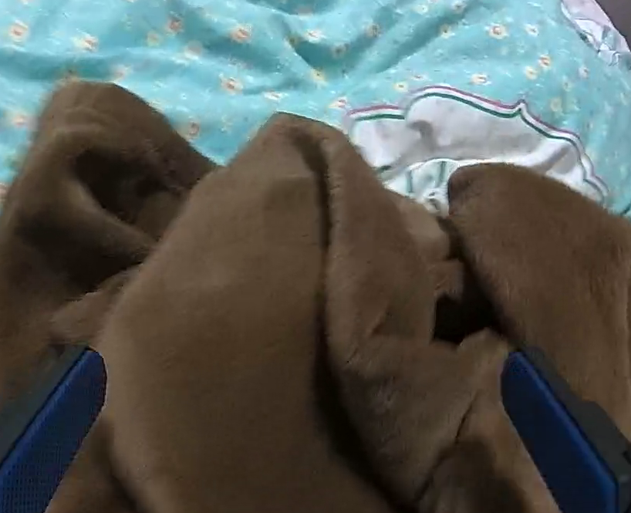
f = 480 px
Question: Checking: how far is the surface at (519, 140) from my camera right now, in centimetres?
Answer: Roughly 33.0 cm

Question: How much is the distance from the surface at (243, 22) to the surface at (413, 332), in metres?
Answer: Roughly 0.270 m

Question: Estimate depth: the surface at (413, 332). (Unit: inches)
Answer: Roughly 5.4 in

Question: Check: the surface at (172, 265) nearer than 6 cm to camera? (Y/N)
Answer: N

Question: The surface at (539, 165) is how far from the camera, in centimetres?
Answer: Roughly 32.8 cm

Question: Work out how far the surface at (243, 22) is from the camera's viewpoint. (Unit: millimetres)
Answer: Roughly 311 mm

